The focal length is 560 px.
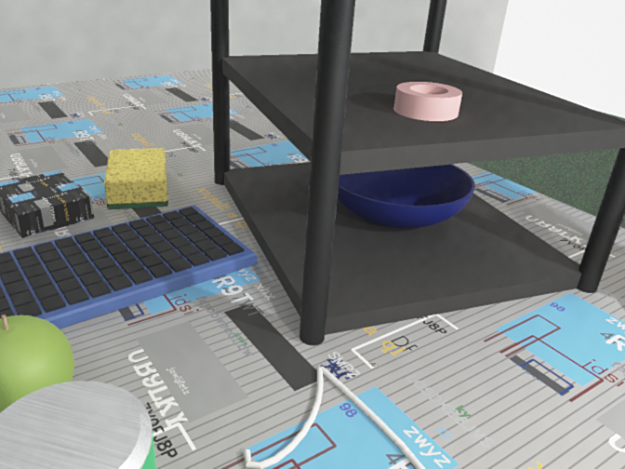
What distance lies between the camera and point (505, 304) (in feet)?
1.71

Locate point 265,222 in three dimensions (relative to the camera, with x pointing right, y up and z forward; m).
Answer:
(-0.050, 0.012, 0.595)

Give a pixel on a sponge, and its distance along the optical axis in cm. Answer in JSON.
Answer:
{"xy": [136, 179], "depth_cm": 63.1}

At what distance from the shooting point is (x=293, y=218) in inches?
23.97

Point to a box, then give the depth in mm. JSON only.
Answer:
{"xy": [42, 203], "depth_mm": 580}

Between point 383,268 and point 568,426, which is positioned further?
point 383,268

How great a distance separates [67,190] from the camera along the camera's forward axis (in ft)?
2.01

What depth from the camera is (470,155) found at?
42.9 centimetres

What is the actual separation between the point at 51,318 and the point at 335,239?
27.5cm

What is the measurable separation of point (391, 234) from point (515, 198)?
23.6 centimetres

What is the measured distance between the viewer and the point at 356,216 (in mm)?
622

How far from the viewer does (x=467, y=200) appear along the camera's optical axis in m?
0.58

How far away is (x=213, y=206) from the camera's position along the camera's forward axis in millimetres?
662

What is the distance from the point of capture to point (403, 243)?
1.884 ft

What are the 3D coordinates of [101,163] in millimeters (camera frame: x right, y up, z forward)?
(-291, 98, 759)

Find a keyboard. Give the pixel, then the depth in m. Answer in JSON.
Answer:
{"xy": [41, 287], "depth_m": 0.469}

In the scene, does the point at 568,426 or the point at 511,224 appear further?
the point at 511,224

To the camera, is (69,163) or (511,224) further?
(69,163)

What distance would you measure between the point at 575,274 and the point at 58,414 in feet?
1.57

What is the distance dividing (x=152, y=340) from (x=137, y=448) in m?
0.25
